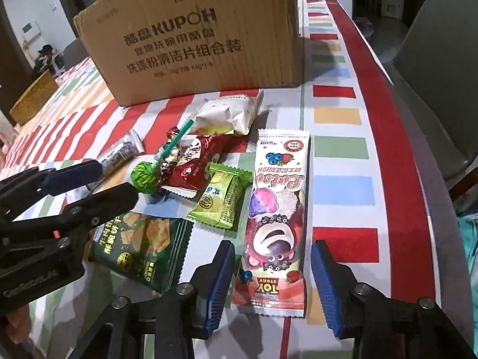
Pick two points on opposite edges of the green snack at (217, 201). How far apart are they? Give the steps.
True span ≈ 4.0 cm
Edge pixels: (208, 224), (232, 167)
Span in pixels = √((232 - 208)² + (224 - 167)²) = 62 px
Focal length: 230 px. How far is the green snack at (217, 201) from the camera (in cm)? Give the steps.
Depth = focal length × true span / span in pixels = 230 × 4.0 / 62 = 14.8 cm
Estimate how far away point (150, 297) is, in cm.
12.0
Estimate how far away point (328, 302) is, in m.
0.079
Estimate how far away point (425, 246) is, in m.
0.116
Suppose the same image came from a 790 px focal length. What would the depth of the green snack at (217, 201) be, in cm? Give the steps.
Depth = focal length × true span / span in pixels = 790 × 4.0 / 62 = 51.0 cm
